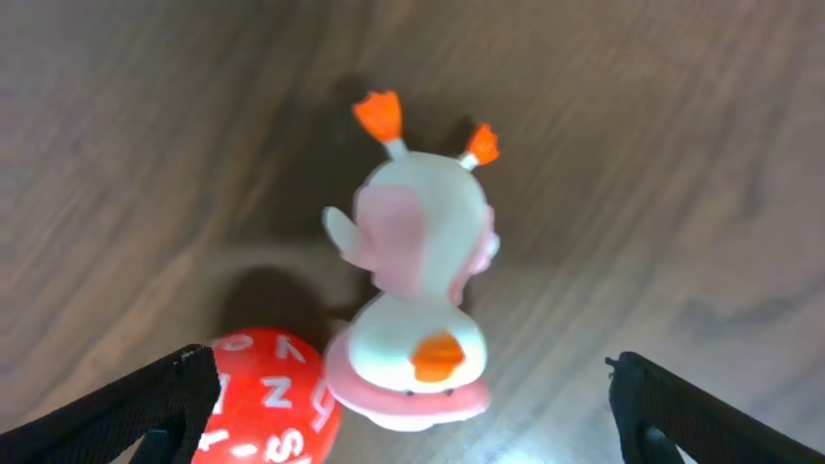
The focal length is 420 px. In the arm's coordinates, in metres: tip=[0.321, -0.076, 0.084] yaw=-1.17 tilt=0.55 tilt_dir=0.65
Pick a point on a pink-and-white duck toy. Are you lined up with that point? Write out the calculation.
Pink-and-white duck toy: at (413, 270)
Going straight down, the gripper lands at: (429, 347)
Error right in the image: about -0.007 m
Error up in the image: about 0.026 m
Image right, in the arm's axes = (cos(yaw), sin(yaw)) = (cos(-1.17), sin(-1.17)) = (0.390, -0.921)
Image up, in the arm's axes = (-sin(yaw), cos(yaw)) = (0.921, 0.390)
Move = error right * image right + error up * image up = -0.007 * (0.390, -0.921) + 0.026 * (0.921, 0.390) = (0.021, 0.017) m
Target = tip + move = (0.321, -0.076) + (0.021, 0.017) = (0.342, -0.059) m
Distance to move = sqrt(0.021^2 + 0.017^2) = 0.027 m
Lined up (within 0.02 m)? 0.027 >= 0.02, so no
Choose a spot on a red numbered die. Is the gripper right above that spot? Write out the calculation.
Red numbered die: at (264, 400)
Going straight down, the gripper lands at: (429, 347)
Error right in the image: about -0.055 m
Error up in the image: about -0.018 m
Image right, in the arm's axes = (cos(yaw), sin(yaw)) = (cos(-1.17), sin(-1.17)) = (0.390, -0.921)
Image up, in the arm's axes = (-sin(yaw), cos(yaw)) = (0.921, 0.390)
Move = error right * image right + error up * image up = -0.055 * (0.390, -0.921) + (-0.018) * (0.921, 0.390) = (-0.038, 0.044) m
Target = tip + move = (0.321, -0.076) + (-0.038, 0.044) = (0.283, -0.032) m
Distance to move = sqrt((-0.038)^2 + 0.044^2) = 0.058 m
Lined up (within 0.02 m)? 0.058 >= 0.02, so no
